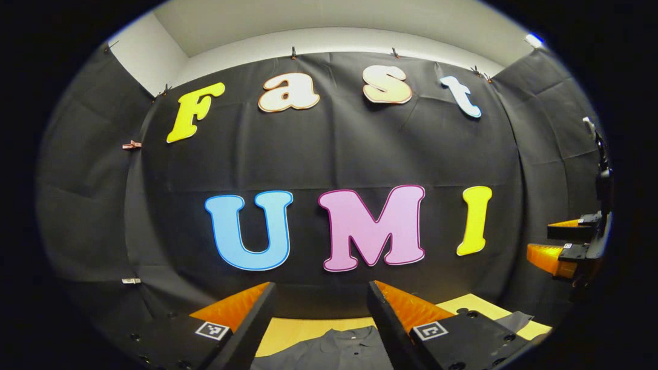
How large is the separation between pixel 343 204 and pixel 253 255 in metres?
0.37

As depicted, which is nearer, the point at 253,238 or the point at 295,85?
the point at 253,238

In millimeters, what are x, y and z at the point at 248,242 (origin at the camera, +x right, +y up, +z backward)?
(-277, -222, -599)

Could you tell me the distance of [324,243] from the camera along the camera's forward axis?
604 mm

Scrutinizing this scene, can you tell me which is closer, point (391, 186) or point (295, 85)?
point (391, 186)

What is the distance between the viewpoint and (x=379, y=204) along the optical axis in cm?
59.9

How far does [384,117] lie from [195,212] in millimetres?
803

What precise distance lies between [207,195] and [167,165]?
0.29m

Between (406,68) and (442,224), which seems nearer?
(442,224)

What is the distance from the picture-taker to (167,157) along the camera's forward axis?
62.3 centimetres

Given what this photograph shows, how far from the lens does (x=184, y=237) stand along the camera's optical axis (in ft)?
1.96

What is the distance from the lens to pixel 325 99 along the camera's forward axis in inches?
26.02

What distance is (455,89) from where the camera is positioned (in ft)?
2.07

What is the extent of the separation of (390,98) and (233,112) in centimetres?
59.9

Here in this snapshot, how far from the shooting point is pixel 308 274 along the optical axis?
600mm

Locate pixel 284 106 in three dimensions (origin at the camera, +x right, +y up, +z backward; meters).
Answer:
(-0.163, 0.337, -0.666)

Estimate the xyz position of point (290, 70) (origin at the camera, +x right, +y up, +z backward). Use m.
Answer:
(-0.160, 0.571, -0.698)

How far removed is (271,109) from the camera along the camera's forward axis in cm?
66.3

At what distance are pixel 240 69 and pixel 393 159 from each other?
81.8cm

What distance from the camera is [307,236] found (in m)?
0.61

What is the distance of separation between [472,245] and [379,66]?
2.922ft
